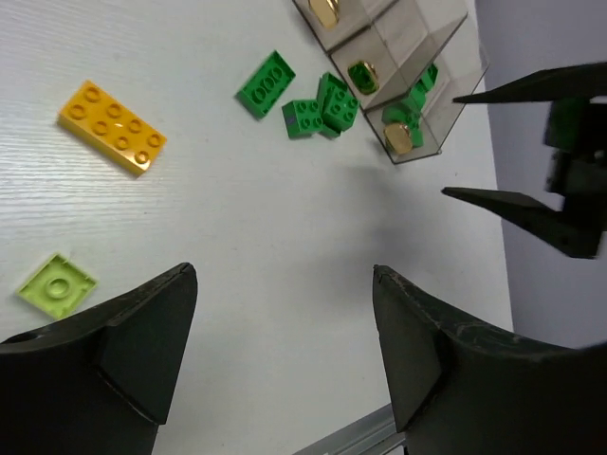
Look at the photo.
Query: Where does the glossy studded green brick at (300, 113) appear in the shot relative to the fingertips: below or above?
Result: Above
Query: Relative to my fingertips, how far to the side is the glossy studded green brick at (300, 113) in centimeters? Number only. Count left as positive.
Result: -0.7
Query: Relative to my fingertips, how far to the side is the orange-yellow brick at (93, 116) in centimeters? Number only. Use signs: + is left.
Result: 13.2
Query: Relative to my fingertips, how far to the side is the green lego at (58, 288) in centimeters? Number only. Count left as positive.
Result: 14.4
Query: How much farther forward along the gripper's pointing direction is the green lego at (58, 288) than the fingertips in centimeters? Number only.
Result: 3.5
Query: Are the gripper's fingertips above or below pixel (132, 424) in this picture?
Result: Above
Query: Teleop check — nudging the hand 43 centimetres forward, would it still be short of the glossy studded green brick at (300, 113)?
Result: No
